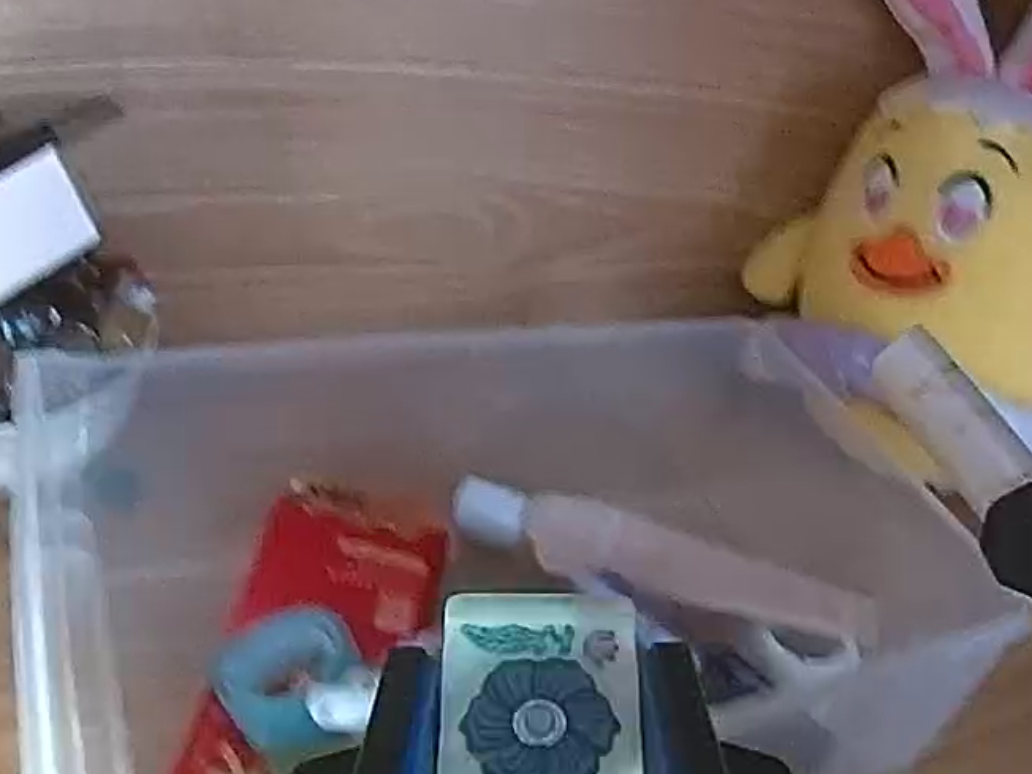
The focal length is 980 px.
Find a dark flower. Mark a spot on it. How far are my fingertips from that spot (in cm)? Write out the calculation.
Where the fingertips would meet: at (543, 691), depth ≈ 13.1 cm
Dark flower: at (538, 725), depth ≈ 11.9 cm
Ahead = object depth − fingertip depth = 11.9 − 13.1 = -1.2 cm
Right of the fingertips ≈ -0.1 cm
Down from the fingertips ≈ 0.1 cm
Total distance = √(ahead² + right² + down²) = √((-1.2)² + (-0.1)² + 0.1²) = 1.2 cm
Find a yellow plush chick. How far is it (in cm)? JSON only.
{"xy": [969, 219], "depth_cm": 35.0}
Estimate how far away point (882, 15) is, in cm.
41.3
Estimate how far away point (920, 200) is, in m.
0.36
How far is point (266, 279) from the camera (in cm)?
38.2
